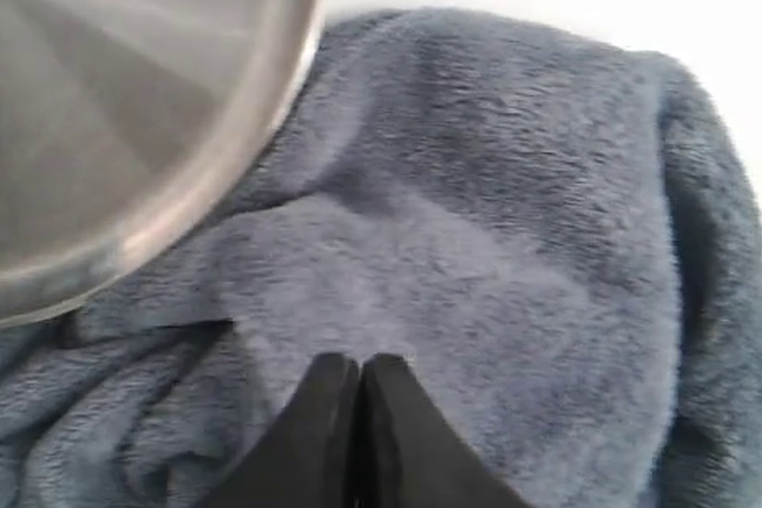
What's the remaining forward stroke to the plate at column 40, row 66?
0.183m

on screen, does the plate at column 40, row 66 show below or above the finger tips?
above

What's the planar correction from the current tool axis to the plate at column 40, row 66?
left by 0.106m, then up by 0.028m

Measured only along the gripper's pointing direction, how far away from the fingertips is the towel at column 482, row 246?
0.099m

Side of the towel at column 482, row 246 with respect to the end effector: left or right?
right

